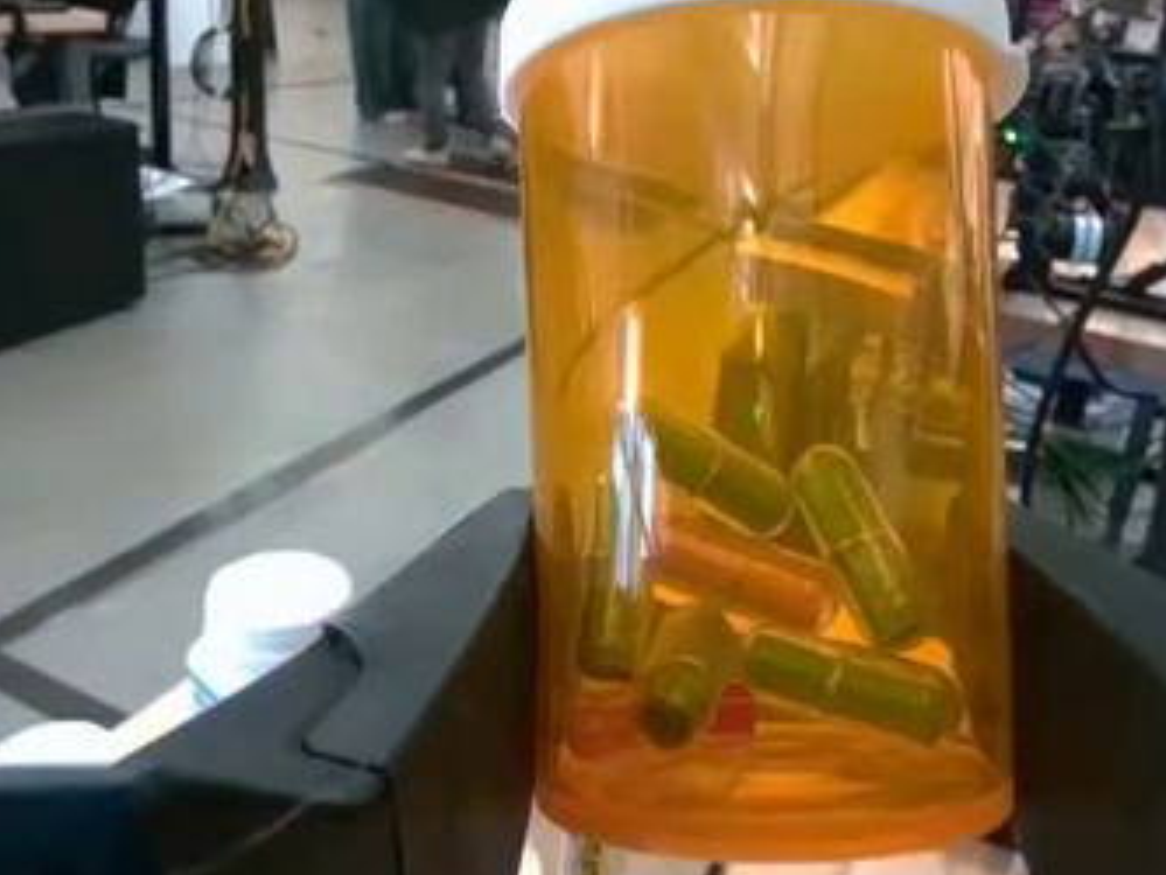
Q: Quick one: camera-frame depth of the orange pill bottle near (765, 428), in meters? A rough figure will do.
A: 0.09 m
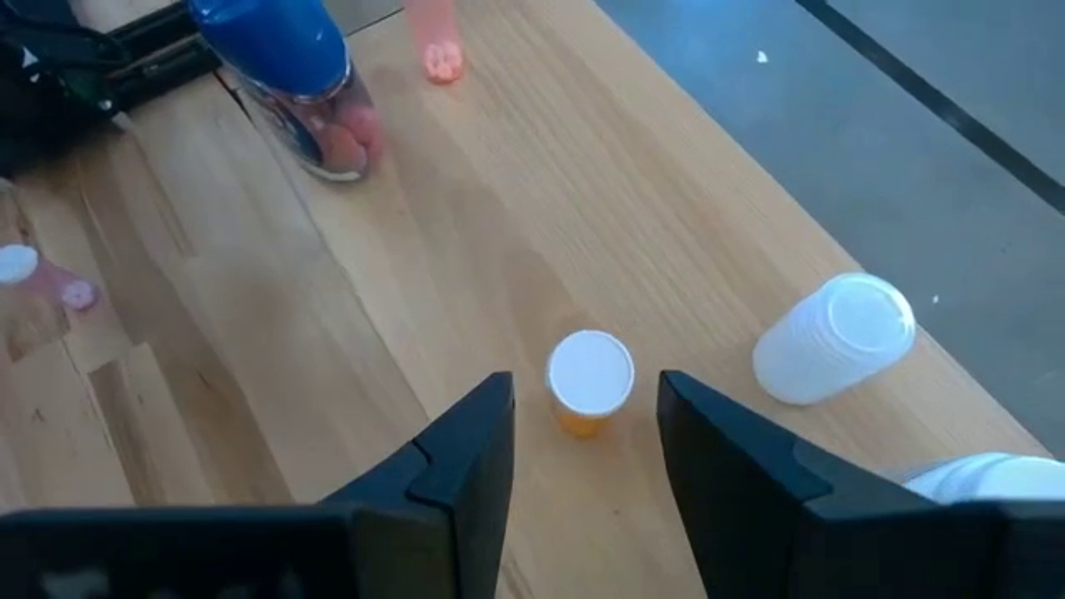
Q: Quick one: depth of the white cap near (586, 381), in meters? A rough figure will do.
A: 0.16 m
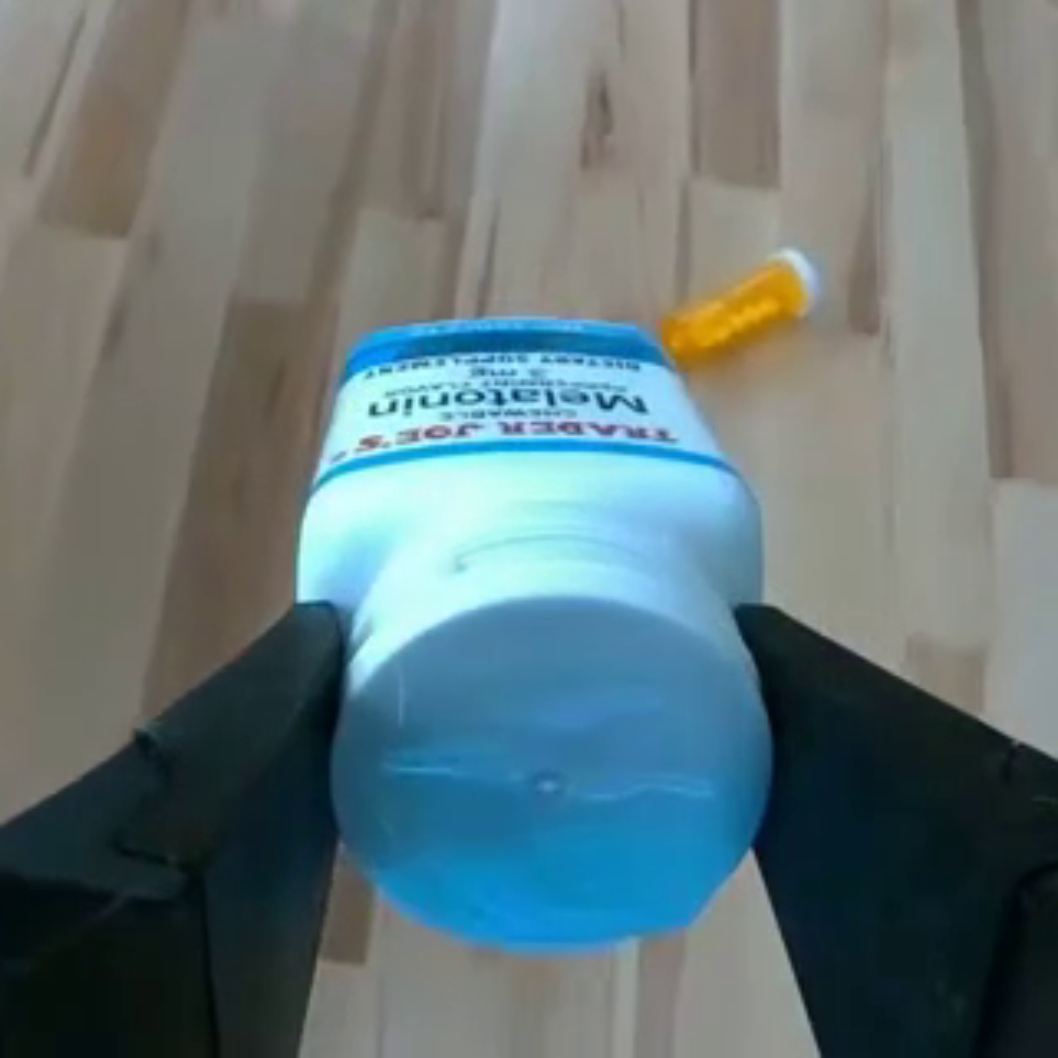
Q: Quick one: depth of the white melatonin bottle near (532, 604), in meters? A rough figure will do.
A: 0.09 m
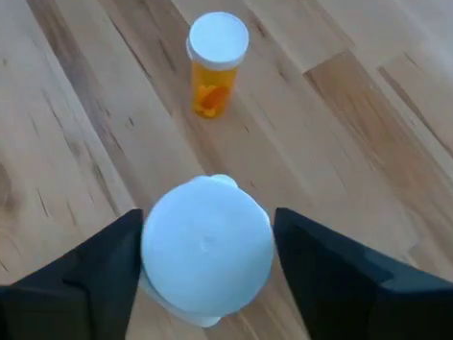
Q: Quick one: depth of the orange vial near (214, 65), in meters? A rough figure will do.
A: 0.14 m
